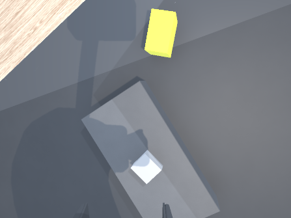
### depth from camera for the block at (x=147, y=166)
Approximately 26.5 cm.

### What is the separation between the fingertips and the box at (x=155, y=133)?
Approximately 14.5 cm.

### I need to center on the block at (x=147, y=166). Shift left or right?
Right.

